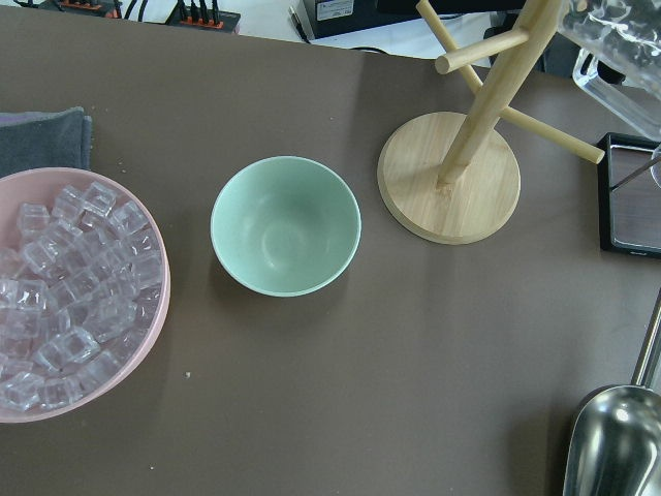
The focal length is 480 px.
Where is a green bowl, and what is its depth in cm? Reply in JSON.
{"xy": [285, 217], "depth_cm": 47.4}
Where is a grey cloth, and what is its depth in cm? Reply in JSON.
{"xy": [37, 140], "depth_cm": 49.7}
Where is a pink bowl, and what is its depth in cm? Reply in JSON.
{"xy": [37, 185], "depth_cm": 40.4}
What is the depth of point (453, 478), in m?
0.420
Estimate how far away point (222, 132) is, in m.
0.518
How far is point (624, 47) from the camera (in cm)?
25.7
